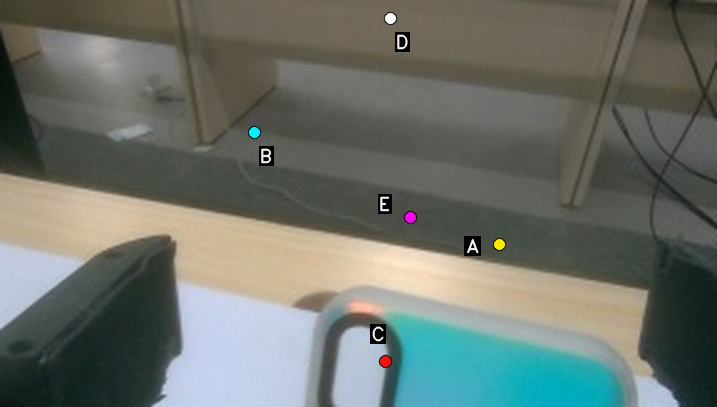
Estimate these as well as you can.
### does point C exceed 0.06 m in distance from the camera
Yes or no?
Yes

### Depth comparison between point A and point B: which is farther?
point B

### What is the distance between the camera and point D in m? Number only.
1.45

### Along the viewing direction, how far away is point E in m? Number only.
1.52

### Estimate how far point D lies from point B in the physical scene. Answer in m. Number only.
0.69

